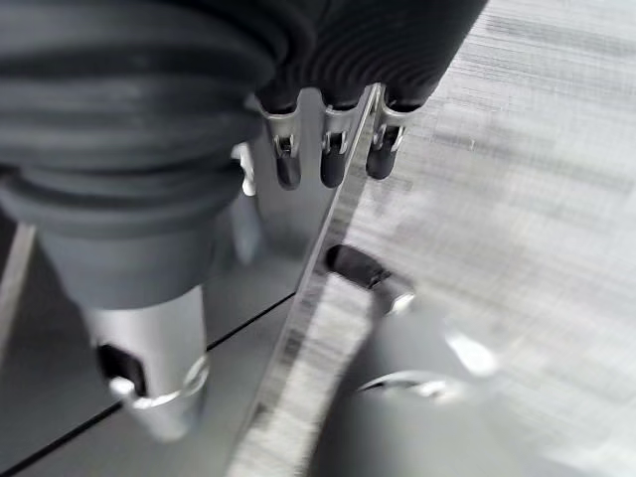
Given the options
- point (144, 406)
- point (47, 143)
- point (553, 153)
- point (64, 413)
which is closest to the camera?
point (47, 143)

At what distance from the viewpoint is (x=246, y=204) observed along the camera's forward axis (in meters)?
0.183

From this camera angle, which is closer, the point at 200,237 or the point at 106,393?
the point at 200,237

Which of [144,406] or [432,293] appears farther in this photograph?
[432,293]

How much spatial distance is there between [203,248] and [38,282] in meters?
0.058

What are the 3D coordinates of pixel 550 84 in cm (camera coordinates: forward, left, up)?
(53.3, -42.1, 28.9)

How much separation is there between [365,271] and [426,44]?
54.3cm

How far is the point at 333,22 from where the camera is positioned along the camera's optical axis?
63mm

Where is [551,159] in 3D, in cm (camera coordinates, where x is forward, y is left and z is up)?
(53.5, -42.2, 16.2)

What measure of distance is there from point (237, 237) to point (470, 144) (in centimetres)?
54.5

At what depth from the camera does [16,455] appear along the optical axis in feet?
0.337

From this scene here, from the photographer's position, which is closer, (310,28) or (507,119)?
(310,28)

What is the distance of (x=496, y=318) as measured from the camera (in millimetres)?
560

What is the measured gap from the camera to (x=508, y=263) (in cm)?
55.4

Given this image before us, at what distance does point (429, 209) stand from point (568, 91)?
29.1 centimetres

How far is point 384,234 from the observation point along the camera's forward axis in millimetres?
609

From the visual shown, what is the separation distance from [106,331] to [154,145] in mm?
48

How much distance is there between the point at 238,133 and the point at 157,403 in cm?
8.0

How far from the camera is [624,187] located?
50.9 centimetres

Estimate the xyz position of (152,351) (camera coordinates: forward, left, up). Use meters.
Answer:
(0.083, 0.040, -0.026)

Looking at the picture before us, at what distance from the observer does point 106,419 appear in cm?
14.0

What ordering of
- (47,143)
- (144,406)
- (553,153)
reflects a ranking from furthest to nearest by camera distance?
(553,153) → (144,406) → (47,143)

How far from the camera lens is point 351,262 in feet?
2.012
